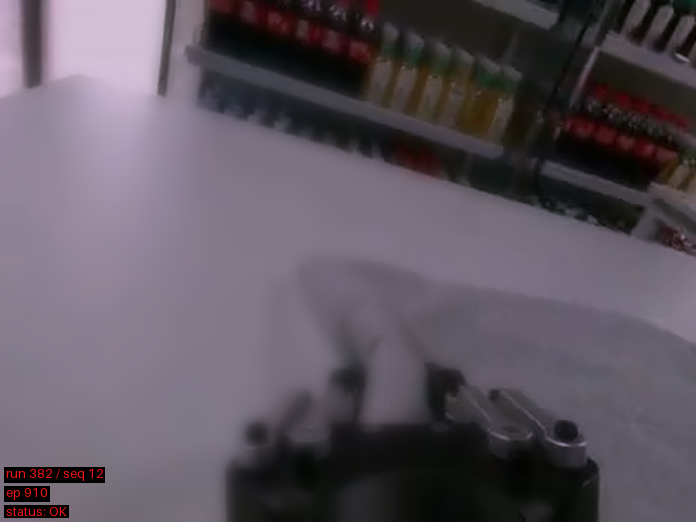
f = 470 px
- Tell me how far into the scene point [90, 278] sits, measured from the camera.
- About 23.9 cm
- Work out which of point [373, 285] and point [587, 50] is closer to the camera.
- Point [373, 285]
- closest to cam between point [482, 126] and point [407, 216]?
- Point [407, 216]
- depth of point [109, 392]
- About 18.5 cm
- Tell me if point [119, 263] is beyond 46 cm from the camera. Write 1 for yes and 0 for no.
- 0
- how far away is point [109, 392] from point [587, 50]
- About 129.3 cm
